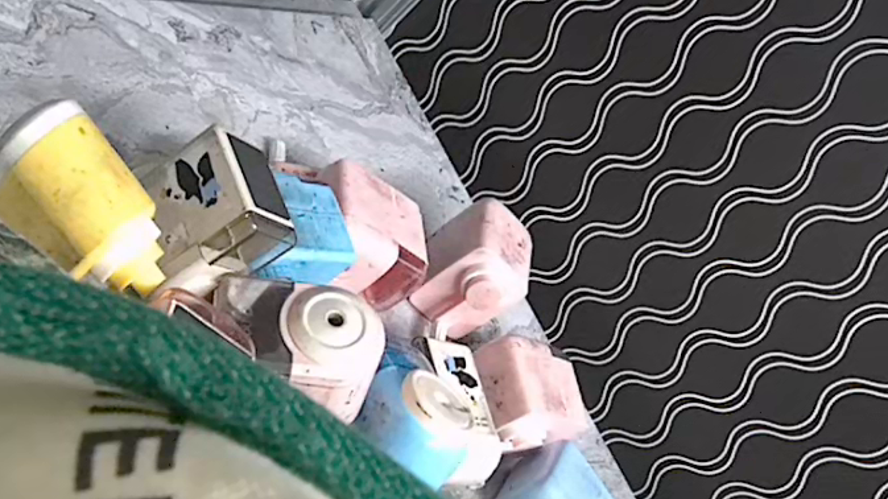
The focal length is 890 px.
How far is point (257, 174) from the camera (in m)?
0.456
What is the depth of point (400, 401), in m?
0.499
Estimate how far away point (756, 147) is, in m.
0.722
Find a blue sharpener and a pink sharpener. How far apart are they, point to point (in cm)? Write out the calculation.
Blue sharpener: at (553, 490), depth ~ 60.0 cm
Pink sharpener: at (535, 401), depth ~ 64.3 cm
Difference across the image ~ 5.5 cm
Depth difference = 64.3 - 60.0 = 4.3 cm
Total distance = sqrt(difference across the image**2 + depth difference**2) = sqrt(5.5**2 + 4.3**2) = 7.0 cm
